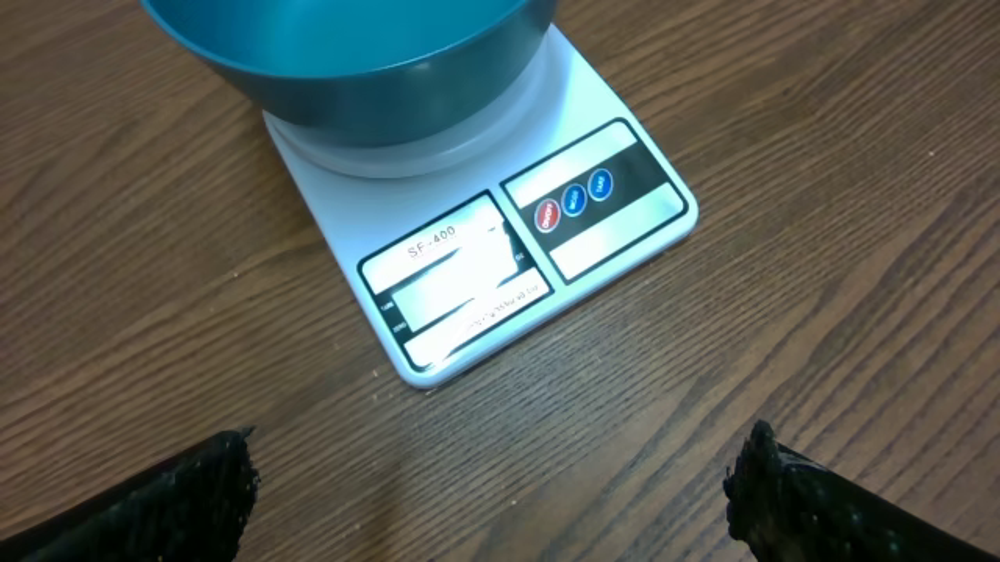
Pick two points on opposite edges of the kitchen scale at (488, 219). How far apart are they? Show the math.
True span ≈ 15.0 cm
Edge pixels: (336, 258), (619, 99)
Apparent span = √((619 - 336)² + (258 - 99)²) = 325 px
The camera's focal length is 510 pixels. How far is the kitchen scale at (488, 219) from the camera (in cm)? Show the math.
Depth = focal length × true span / apparent span = 510 × 15.0 / 325 = 23.5 cm
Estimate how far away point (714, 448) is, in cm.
20.5
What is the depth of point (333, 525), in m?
0.203
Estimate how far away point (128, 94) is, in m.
0.289
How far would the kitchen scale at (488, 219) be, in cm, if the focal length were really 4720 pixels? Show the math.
Depth = focal length × true span / apparent span = 4720 × 15.0 / 325 = 217.8 cm
